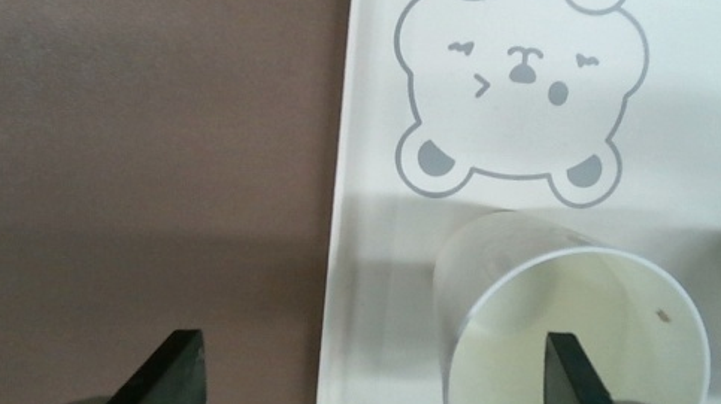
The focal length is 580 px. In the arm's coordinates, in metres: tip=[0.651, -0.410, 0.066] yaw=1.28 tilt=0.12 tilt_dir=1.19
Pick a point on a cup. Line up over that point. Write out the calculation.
Cup: at (514, 354)
Where the gripper would land: (365, 284)
Gap right in the image: about 0.059 m
Gap up in the image: about -0.029 m
Image right, in the arm's axes = (cos(yaw), sin(yaw)) = (cos(1.28), sin(1.28)) = (0.287, 0.958)
Image up, in the arm's axes = (-sin(yaw), cos(yaw)) = (-0.958, 0.287)
Move = gap right * image right + gap up * image up = 0.059 * (0.287, 0.958) + (-0.029) * (-0.958, 0.287) = (0.045, 0.048) m
New position = tip + move = (0.651, -0.410) + (0.045, 0.048) = (0.696, -0.362) m
Distance to move = sqrt(0.045^2 + 0.048^2) = 0.066 m
Lined up before the move (within 0.02 m)? 0.066 >= 0.02, so no
